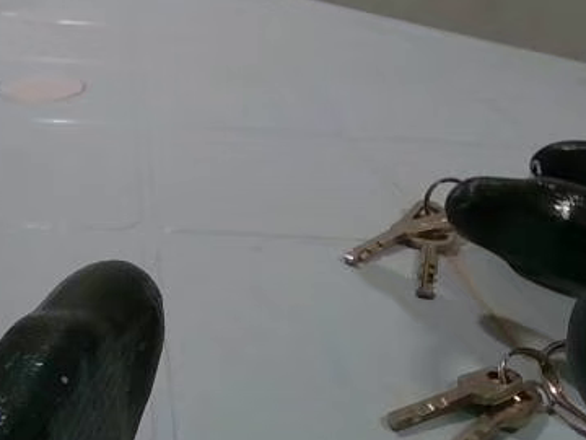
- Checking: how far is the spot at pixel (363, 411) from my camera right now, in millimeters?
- Depth: 177 millimeters.
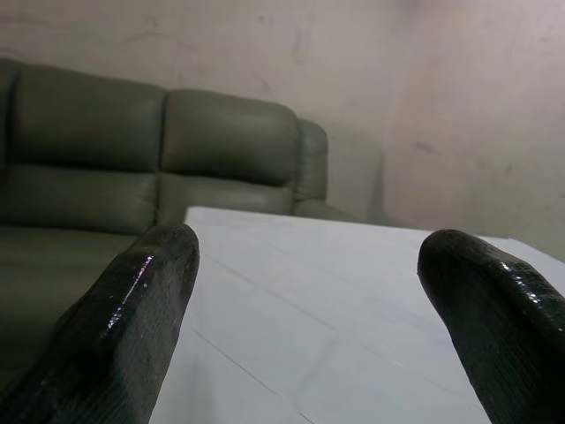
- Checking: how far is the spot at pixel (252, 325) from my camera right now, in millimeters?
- Depth: 331 millimeters.
